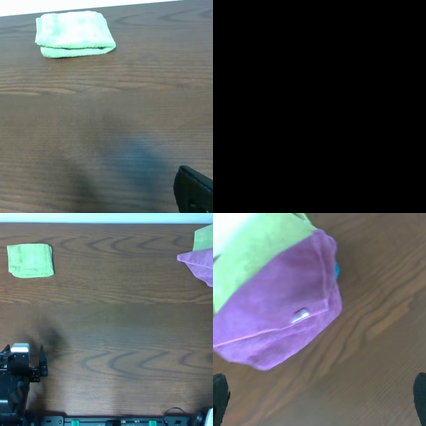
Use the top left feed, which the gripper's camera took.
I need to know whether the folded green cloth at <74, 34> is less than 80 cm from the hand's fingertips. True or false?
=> true
